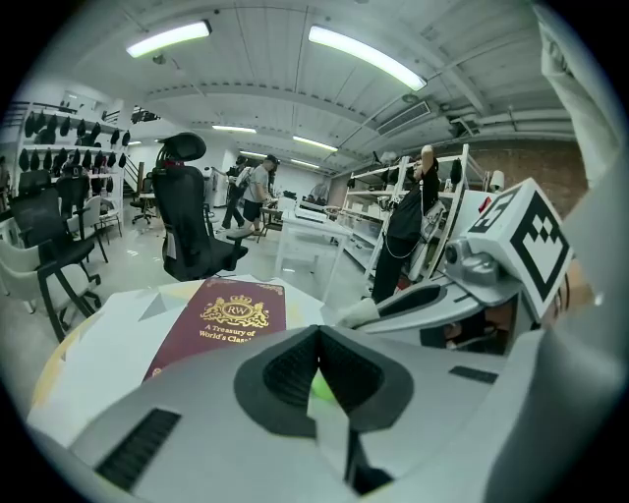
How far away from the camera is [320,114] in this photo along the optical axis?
97.18 inches

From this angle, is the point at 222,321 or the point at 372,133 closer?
the point at 222,321

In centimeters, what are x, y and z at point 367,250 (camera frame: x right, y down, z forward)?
(95.6, -3.1, 255.7)

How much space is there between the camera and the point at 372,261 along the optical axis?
7.448 ft

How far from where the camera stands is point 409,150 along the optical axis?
2.263m

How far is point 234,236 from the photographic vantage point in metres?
0.890

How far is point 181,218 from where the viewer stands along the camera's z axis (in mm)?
652

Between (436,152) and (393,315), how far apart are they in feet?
10.235

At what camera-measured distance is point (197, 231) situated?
67.7cm

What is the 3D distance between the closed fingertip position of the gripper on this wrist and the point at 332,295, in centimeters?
170.1

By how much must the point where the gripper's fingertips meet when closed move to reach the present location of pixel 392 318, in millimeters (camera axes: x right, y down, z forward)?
(58, 3, -1)

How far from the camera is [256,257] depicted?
2088 millimetres

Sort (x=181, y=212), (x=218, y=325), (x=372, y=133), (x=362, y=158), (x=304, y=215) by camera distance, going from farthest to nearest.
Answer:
(x=362, y=158), (x=372, y=133), (x=304, y=215), (x=181, y=212), (x=218, y=325)

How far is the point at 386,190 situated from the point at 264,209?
218.2 cm

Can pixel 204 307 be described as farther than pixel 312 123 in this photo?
No

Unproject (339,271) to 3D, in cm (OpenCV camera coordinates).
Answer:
(42.8, 32.9, 240.5)

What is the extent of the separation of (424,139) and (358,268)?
2621 mm

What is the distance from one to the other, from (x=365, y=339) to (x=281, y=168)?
5538mm

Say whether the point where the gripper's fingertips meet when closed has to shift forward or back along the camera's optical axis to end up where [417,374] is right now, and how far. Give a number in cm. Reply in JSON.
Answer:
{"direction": "back", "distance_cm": 6.9}

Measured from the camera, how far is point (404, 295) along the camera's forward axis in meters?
0.139

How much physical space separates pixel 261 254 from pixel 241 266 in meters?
0.518

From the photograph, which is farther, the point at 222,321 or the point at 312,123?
the point at 312,123

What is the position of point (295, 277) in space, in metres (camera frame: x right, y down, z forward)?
(-0.234, 0.332, 1.874)

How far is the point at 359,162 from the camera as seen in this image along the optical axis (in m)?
4.229

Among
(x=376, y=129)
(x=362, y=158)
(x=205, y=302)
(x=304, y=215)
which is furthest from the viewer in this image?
(x=362, y=158)

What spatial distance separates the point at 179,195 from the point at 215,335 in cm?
80.5

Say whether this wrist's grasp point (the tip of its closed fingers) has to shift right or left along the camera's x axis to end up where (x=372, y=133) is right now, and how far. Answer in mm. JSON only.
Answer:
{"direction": "right", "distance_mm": 1291}
